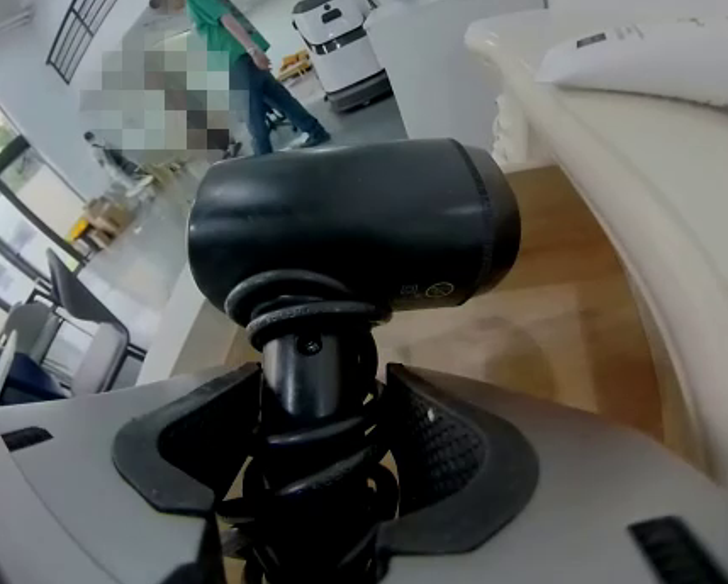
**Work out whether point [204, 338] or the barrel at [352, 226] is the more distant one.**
point [204, 338]

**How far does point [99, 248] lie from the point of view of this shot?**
119 inches

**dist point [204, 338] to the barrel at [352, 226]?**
4 inches

